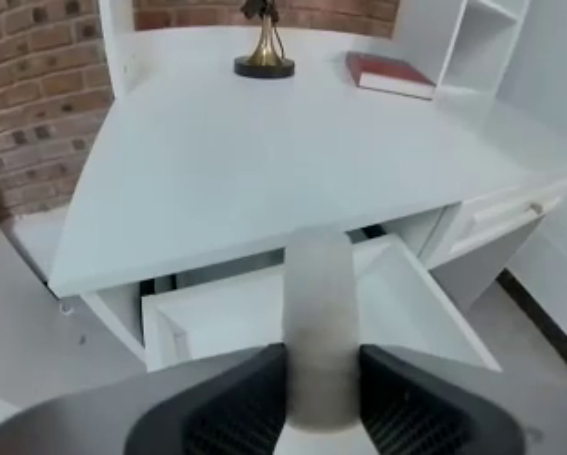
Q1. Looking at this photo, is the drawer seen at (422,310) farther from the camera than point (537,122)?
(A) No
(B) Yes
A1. (A)

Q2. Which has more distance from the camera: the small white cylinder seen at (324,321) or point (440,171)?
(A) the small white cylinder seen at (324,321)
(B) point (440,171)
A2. (B)

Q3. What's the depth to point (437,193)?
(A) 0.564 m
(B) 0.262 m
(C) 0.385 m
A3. (B)

